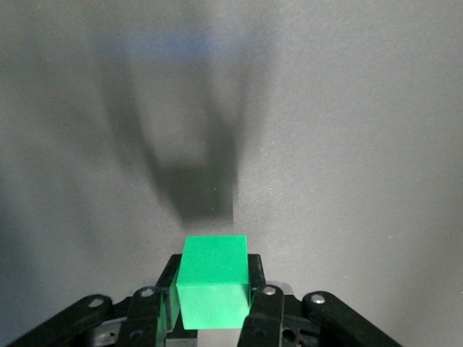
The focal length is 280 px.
Do you know how wide the green cube located at (x=213, y=280) is?
around 3.3 cm
camera to the green cube located at (x=213, y=280) distance pls
around 12.8 cm
